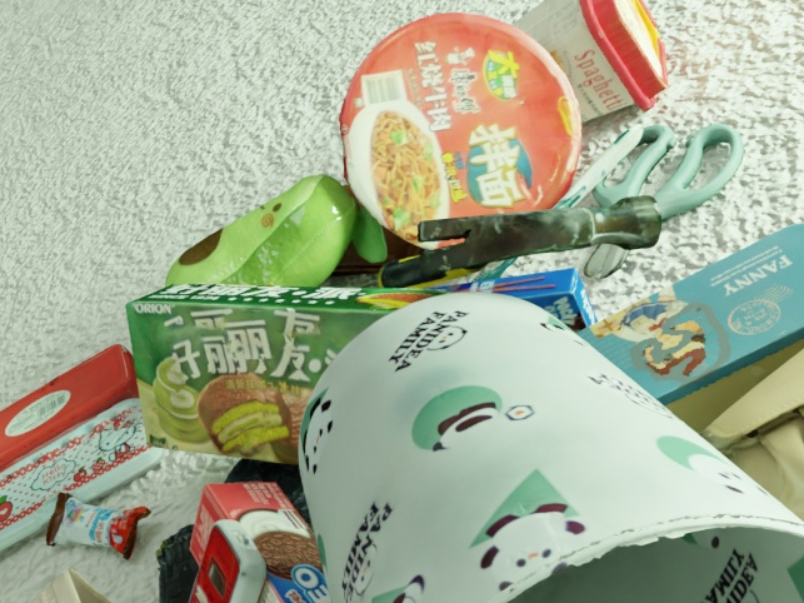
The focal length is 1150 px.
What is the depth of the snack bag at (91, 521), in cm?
89.2
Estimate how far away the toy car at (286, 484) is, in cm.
81.9
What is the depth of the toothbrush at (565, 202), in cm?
88.9
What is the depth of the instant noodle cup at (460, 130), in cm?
92.6
